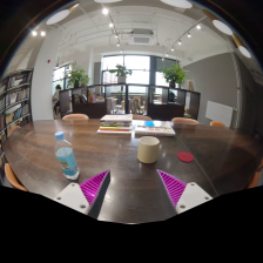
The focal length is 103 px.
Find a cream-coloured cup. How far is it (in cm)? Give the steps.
Pixel: (148, 149)
Endpoints: (137, 149), (159, 149)
Size in pixels = 159 − 137 = 22 px
Actual size ≈ 8.5 cm
Depth = focal length × actual size / size in pixels = 103 × 8.5 / 22 = 39.8 cm
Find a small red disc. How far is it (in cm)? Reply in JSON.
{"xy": [187, 156], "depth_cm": 44.1}
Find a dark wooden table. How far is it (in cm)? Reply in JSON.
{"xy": [118, 159], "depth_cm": 43.6}
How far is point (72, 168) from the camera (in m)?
0.284
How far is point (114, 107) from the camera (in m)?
1.993
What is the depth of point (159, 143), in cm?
39.9
